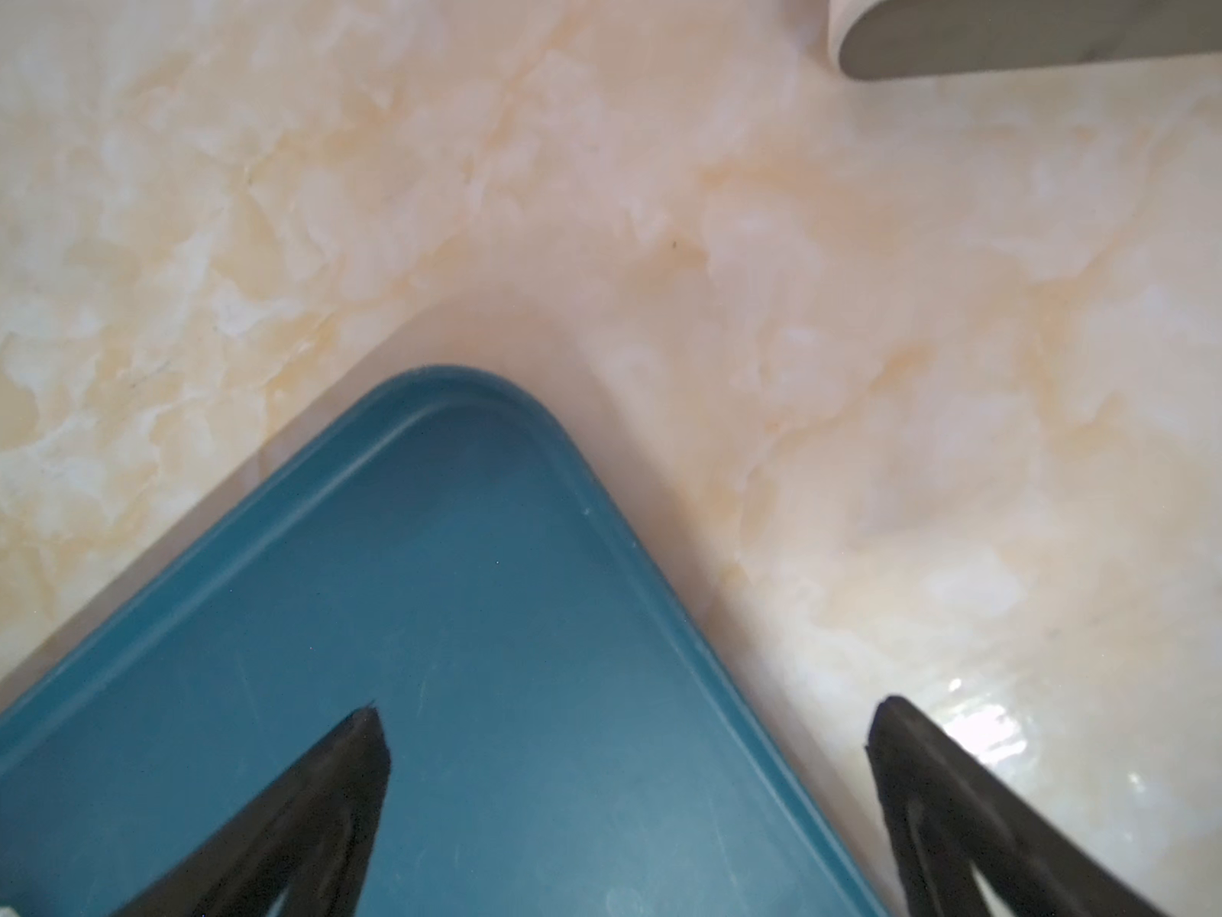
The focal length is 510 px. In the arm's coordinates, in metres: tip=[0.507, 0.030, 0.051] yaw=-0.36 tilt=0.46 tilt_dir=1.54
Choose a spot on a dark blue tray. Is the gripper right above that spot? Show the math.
Dark blue tray: pixel (432, 575)
Where the gripper would land: (656, 652)
Offset right in the image ≈ -0.060 m
Offset up in the image ≈ 0.016 m
Image right, in the arm's axes = (cos(yaw), sin(yaw)) = (cos(-0.36), sin(-0.36)) = (0.936, -0.352)
Image up, in the arm's axes = (-sin(yaw), cos(yaw)) = (0.352, 0.936)
Move = offset right × image right + offset up × image up = -0.060 × (0.936, -0.352) + 0.016 × (0.352, 0.936) = (-0.051, 0.036) m
Target = tip + move = (0.507, 0.030) + (-0.051, 0.036) = (0.456, 0.066) m
Distance to move = √((-0.051)² + 0.036²) = 0.062 m
Lined up (within 0.02 m)? 0.062 ≥ 0.02, so no
